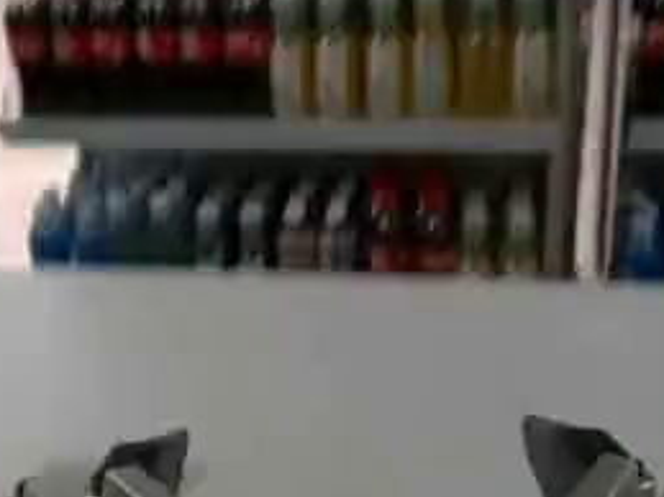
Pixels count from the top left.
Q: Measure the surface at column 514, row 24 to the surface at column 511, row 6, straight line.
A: I get 2.5 cm.
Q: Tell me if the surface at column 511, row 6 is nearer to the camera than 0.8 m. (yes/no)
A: no
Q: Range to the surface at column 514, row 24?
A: Roughly 120.5 cm.
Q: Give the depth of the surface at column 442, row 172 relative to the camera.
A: The surface at column 442, row 172 sits about 137.7 cm away.
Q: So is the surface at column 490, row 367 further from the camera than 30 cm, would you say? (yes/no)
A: yes
